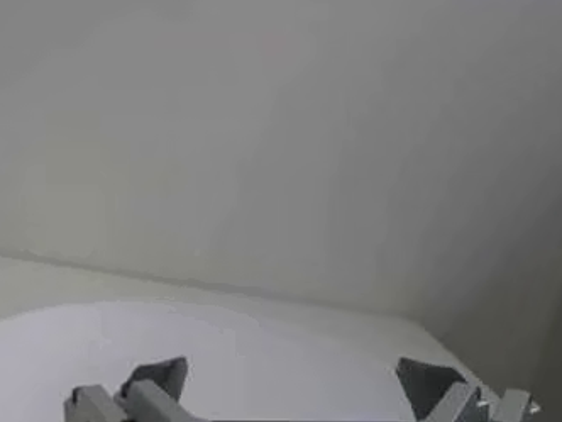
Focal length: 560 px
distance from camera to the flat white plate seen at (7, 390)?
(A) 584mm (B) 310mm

B

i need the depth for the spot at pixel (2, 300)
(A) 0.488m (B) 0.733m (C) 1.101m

A

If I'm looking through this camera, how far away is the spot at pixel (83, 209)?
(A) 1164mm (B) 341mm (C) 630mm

C

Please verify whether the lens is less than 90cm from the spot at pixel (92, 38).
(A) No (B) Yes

B

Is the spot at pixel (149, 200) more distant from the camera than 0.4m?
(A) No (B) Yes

B

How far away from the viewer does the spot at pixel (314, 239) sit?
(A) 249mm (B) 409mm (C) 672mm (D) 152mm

C

